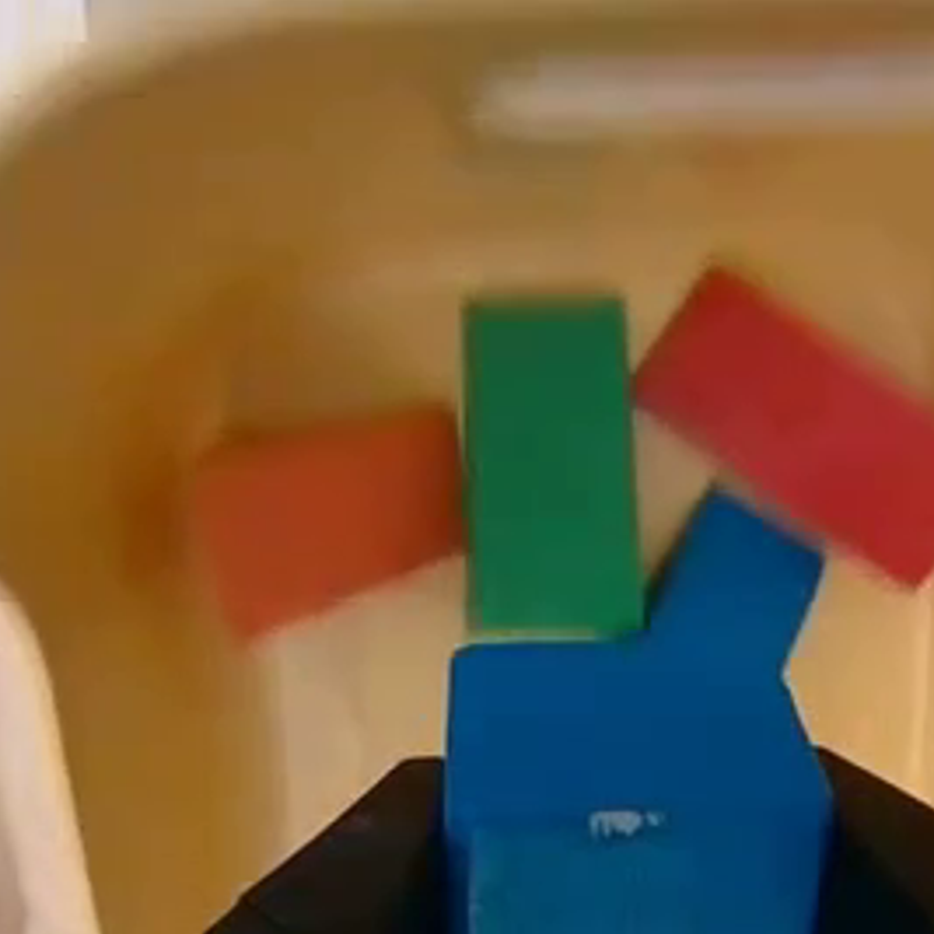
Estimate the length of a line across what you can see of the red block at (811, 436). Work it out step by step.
Physical size ~ 3.1 cm
Edge pixels: (767, 499), (865, 362)
Size in the image = sqrt((865 - 767)**2 + (499 - 362)**2) = 168 px
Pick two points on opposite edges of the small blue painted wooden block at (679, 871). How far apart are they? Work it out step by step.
Physical size ~ 2.8 cm
Edge pixels: (453, 871), (816, 871)
Size in the image = 816 - 453 = 363 px
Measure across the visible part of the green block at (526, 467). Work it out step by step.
Physical size ~ 3.0 cm
Edge pixels: (467, 470), (632, 464)
Size in the image = sqrt((632 - 467)**2 + (470 - 464)**2) = 165 px
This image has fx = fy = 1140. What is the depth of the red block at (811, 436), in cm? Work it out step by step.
Distance from the camera = focal length * physical size / size in the image = 1140 * 3.1 / 168 = 21.0 cm
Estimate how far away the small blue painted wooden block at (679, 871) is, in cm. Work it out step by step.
Distance from the camera = focal length * physical size / size in the image = 1140 * 2.8 / 363 = 8.8 cm
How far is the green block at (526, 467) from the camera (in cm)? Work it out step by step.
Distance from the camera = focal length * physical size / size in the image = 1140 * 3.0 / 165 = 20.7 cm
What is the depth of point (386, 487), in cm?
21.0
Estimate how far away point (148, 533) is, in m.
0.21
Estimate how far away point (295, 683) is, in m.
0.23
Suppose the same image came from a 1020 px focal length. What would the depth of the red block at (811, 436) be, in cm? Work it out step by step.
Distance from the camera = focal length * physical size / size in the image = 1020 * 3.1 / 168 = 18.8 cm
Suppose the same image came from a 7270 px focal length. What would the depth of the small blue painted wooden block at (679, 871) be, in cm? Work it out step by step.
Distance from the camera = focal length * physical size / size in the image = 7270 * 2.8 / 363 = 56.1 cm
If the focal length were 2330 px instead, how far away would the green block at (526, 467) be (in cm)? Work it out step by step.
Distance from the camera = focal length * physical size / size in the image = 2330 * 3.0 / 165 = 42.4 cm
